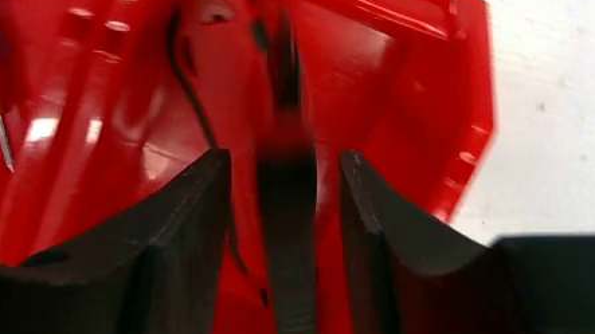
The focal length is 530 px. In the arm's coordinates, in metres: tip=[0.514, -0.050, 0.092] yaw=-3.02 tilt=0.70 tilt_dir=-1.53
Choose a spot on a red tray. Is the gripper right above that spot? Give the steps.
Red tray: at (104, 82)
Spot straight below the gripper: (277, 108)
Offset right in the picture ≈ -0.050 m
Offset up in the picture ≈ 0.022 m
Picture right, in the arm's axes = (cos(yaw), sin(yaw)) = (cos(-3.02), sin(-3.02)) = (-0.993, -0.121)
Picture up, in the arm's axes = (-sin(yaw), cos(yaw)) = (0.121, -0.993)
Move = offset right × picture right + offset up × picture up = -0.050 × (-0.993, -0.121) + 0.022 × (0.121, -0.993) = (0.052, -0.016) m
Target = tip + move = (0.514, -0.050) + (0.052, -0.016) = (0.566, -0.066) m
Distance to move = √(0.052² + (-0.016)²) = 0.054 m
Lined up (within 0.02 m)? 0.054 ≥ 0.02, so no
